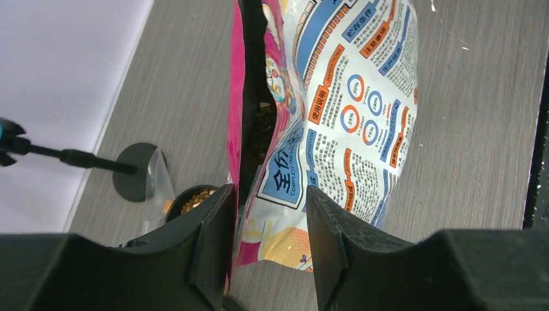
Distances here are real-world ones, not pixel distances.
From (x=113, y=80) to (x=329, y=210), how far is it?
0.629 metres

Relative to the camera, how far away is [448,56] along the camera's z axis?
1.347ft

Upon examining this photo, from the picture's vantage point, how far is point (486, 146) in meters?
0.372

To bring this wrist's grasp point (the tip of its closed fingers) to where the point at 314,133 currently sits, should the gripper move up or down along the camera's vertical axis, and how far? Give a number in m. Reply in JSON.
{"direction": "up", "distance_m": 0.037}

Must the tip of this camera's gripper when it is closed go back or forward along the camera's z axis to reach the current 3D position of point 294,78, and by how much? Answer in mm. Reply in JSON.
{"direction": "forward", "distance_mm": 34}

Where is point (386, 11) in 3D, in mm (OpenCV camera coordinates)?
(94, -120, 232)

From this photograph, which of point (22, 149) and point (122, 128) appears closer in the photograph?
point (22, 149)

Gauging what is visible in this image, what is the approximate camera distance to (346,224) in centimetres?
8.9

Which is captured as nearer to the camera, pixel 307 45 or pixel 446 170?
pixel 307 45

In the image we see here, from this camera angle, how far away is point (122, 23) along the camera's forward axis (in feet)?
1.897

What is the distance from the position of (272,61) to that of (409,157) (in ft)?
1.039

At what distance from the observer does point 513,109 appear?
0.373 metres

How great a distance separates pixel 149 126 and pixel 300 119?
0.441 m

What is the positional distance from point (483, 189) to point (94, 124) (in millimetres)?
686

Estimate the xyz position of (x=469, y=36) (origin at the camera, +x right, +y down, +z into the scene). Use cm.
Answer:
(28.9, -17.6, 40.9)

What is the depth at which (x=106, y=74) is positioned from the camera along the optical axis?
0.573m

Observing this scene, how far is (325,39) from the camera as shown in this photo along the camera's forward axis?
0.218 meters

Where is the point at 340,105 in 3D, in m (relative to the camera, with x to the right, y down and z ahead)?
(0.056, -0.043, 0.238)

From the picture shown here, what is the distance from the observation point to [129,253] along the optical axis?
0.142 ft

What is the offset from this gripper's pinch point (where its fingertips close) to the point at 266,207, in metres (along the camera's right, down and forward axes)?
(-0.002, 0.014, 0.028)

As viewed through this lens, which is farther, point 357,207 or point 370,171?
point 370,171

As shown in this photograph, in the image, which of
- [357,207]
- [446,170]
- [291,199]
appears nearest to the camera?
[291,199]

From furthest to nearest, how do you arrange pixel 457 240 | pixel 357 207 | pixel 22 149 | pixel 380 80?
pixel 22 149, pixel 380 80, pixel 357 207, pixel 457 240

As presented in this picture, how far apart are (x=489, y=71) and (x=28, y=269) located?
0.507 meters

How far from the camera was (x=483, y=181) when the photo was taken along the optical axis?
0.364 meters

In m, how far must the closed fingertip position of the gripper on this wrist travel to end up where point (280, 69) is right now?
0.067

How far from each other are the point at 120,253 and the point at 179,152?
48.7 centimetres
